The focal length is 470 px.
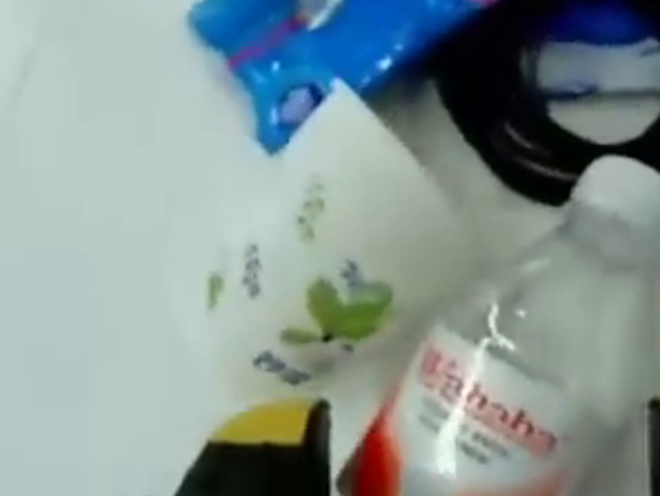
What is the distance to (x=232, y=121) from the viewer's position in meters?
0.225

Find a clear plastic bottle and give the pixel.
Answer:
(485, 428)

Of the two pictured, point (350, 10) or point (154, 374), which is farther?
point (154, 374)

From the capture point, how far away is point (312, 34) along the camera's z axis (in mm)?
171

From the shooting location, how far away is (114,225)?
23.8 cm

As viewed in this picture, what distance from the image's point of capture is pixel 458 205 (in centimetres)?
16.4

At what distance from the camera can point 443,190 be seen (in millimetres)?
168

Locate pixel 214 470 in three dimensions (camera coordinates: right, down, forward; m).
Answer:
(-0.026, 0.044, 0.086)

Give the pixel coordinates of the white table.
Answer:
[70, 152]

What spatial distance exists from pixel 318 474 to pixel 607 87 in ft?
0.538

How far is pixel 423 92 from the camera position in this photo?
185 mm

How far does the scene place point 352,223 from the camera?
10.8 cm

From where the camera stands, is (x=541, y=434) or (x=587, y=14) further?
(x=587, y=14)

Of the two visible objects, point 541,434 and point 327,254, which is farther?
point 327,254

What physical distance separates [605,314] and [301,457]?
7.3cm

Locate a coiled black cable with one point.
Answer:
(576, 101)

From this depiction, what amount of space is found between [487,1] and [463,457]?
0.141 metres

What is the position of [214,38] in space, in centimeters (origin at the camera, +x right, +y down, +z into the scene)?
(-5.0, -7.8, 16.9)

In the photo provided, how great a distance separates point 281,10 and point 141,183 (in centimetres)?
12.2

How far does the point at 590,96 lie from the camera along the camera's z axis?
154mm

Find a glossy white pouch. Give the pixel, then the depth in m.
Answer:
(307, 263), 0.113 m
